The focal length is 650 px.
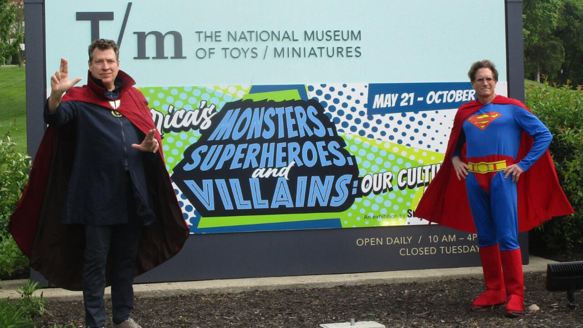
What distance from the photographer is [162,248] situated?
4.79 meters

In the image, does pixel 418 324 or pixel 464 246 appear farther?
pixel 464 246

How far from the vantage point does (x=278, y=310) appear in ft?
17.0

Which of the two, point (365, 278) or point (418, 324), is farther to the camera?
point (365, 278)

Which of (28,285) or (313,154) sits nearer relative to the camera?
(28,285)

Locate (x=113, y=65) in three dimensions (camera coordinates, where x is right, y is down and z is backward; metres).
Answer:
(-1.15, -0.63, -4.18)

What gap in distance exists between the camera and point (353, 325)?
4238 millimetres

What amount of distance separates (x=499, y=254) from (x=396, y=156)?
1564 millimetres

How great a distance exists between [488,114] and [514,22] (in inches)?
75.4

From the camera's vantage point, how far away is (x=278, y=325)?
4.77 m

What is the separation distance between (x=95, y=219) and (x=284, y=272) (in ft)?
8.27

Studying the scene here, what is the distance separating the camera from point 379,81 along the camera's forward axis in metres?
6.30

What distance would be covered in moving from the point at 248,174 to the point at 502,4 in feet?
9.91

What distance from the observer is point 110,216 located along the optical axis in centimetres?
414

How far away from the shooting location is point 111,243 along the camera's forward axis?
443cm

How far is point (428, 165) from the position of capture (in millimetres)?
6391

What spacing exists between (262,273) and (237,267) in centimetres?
24

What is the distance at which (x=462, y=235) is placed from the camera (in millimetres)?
6535

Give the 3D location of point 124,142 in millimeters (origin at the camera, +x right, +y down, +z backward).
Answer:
(-1087, -142, -4211)

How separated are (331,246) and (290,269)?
1.49ft

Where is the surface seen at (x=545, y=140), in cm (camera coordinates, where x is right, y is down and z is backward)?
(190, -17, -484)
